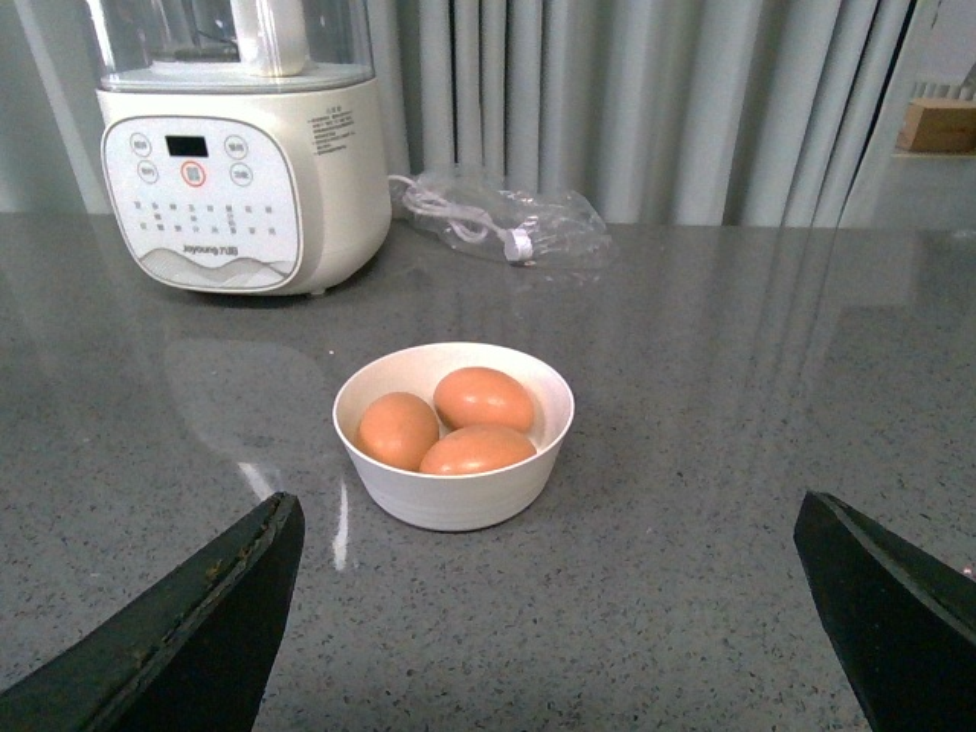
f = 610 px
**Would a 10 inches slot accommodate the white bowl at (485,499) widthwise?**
Yes.

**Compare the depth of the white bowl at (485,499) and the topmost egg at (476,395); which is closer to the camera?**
The white bowl is closer to the camera.

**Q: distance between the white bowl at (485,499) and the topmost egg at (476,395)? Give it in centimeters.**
Approximately 7.2 centimeters.

